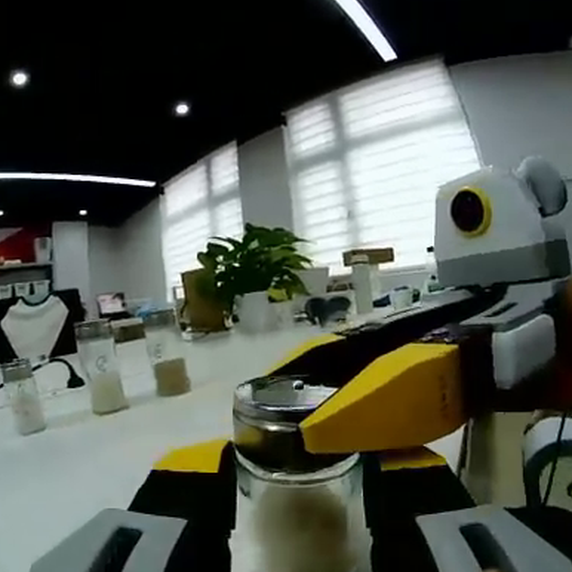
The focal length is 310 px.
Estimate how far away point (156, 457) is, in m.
0.223
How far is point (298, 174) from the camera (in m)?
2.724
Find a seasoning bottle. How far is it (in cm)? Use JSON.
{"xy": [310, 529], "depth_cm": 8.4}
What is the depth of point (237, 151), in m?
3.079
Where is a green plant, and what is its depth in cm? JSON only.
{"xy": [257, 263], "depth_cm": 95.6}
